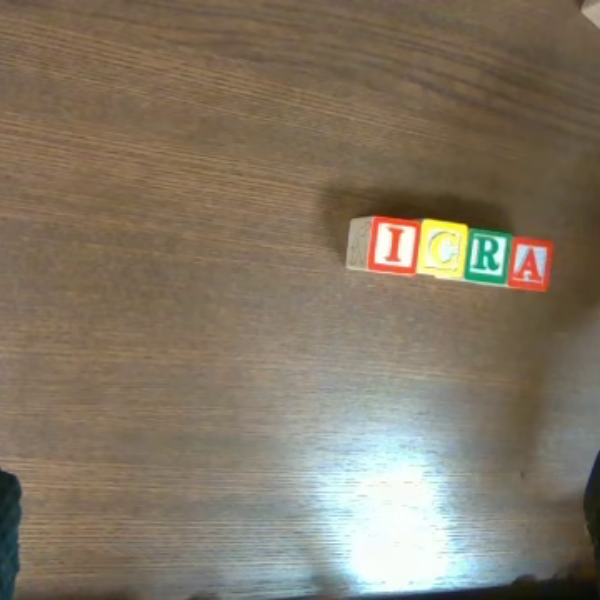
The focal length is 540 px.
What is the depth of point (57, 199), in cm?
27.1
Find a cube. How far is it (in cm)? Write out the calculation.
Location: (382, 239)
Edge pixels: (349, 241), (417, 249)
Span in pixels = √((417 - 349)² + (249 - 241)²) = 68 px
True span ≈ 3.8 cm
Distance from the camera = focal length × true span / span in pixels = 540 × 3.8 / 68 = 30.2 cm
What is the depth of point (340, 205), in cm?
31.6
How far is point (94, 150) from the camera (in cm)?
27.4
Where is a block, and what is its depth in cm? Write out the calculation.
Location: (442, 240)
Edge pixels: (439, 277), (445, 222)
Span in pixels = √((445 - 439)² + (277 - 222)²) = 55 px
True span ≈ 3.1 cm
Distance from the camera = focal length × true span / span in pixels = 540 × 3.1 / 55 = 30.4 cm
